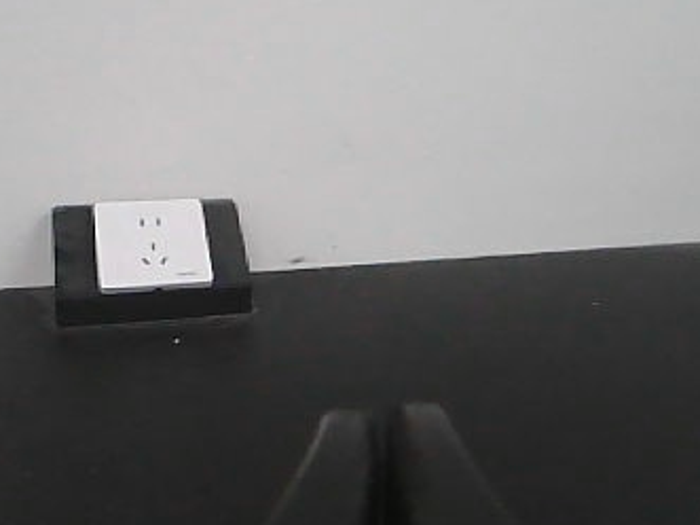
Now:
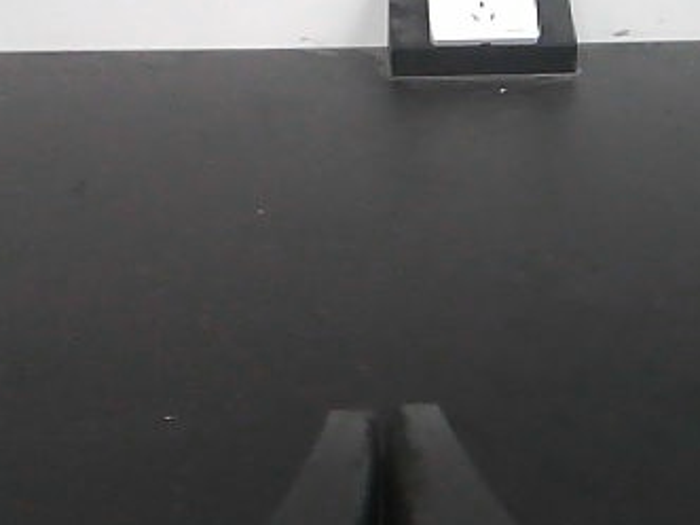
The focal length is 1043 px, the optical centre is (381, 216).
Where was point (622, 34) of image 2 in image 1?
[298, 262]
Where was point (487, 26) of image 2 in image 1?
[158, 270]
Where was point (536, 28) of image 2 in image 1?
[209, 270]
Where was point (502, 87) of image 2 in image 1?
[177, 335]
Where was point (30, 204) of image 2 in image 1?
out of view
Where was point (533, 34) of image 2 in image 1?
[207, 277]
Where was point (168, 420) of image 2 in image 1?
out of view
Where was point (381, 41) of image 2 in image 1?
[45, 282]
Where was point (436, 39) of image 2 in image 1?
[105, 286]
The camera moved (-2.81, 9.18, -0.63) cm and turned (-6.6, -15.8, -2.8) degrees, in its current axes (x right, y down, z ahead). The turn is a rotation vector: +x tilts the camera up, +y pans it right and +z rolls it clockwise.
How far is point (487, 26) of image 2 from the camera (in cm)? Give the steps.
Same point in image 1: (158, 270)
Lens distortion: small
Without the rotation = (158, 270) rotated by (6.6, 15.8, 2.8) degrees = (450, 145)
Parallax in y = 145 - 26 = 119 px
Pixels from centre = 145 - 216 = -71 px
Depth = (focal length * move down - pixels from centre * move ahead) / parallax = (1043 * 9.18 - (-71) * (-0.63)) / 119 = (9574.74 - 44.73) / 119 = 9530.01 / 119 = 80.1 cm
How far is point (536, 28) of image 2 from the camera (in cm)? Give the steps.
Same point in image 1: (209, 270)
Lens distortion: small
Without the rotation = (209, 270) rotated by (6.6, 15.8, 2.8) degrees = (499, 148)
Parallax in y = 148 - 28 = 120 px
Pixels from centre = 148 - 216 = -68 px
Depth = (focal length * move down - pixels from centre * move ahead) / parallax = (1043 * 9.18 - (-68) * (-0.63)) / 120 = (9574.74 - 42.84) / 120 = 9531.9 / 120 = 79.4 cm
